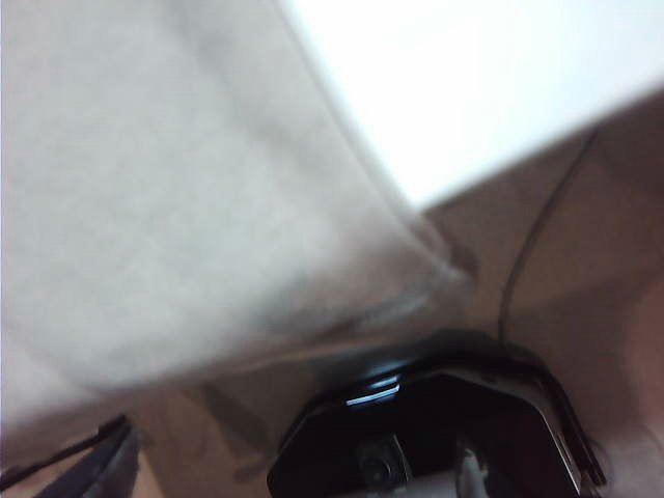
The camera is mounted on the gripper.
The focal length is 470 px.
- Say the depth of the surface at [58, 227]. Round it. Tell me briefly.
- Estimated at 10 centimeters.
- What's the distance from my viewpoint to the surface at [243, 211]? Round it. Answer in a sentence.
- That's 8 centimeters.
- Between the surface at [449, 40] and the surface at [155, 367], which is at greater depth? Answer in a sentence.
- The surface at [155, 367], it's more distant.
